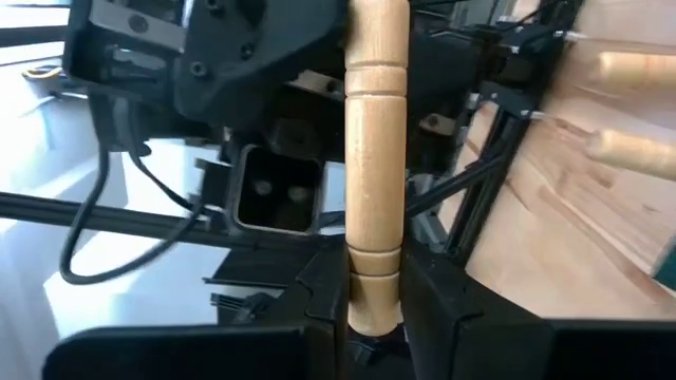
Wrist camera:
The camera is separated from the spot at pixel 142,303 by 2796mm.
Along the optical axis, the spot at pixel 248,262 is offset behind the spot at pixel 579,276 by 2620mm.
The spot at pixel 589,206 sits 388mm from the camera.
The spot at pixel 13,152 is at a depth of 2782mm.
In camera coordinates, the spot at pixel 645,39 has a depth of 350mm.
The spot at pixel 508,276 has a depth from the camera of 517mm.
